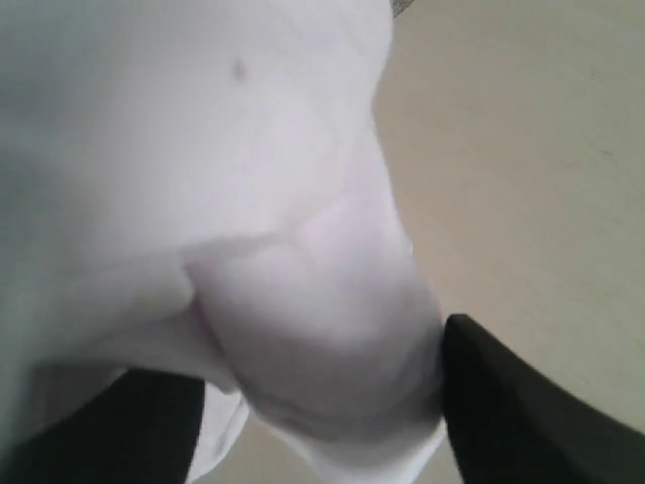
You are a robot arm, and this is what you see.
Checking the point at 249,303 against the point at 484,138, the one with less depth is the point at 249,303.
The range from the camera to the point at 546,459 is 6.9 cm.
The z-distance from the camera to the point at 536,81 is 29.3 cm.
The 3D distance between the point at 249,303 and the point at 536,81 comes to 26.0 cm.
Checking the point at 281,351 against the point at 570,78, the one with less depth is the point at 281,351.
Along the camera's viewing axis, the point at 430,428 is 11.4 cm out.
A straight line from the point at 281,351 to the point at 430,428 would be 4.3 cm long.
